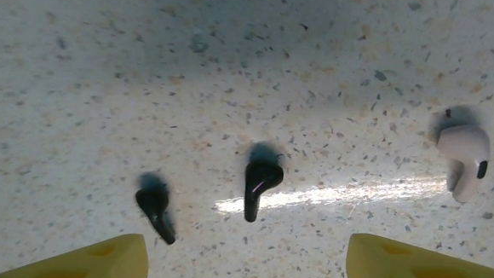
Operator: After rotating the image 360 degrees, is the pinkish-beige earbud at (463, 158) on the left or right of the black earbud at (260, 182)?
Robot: Right
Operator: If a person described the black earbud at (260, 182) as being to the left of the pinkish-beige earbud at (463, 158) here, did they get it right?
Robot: Yes
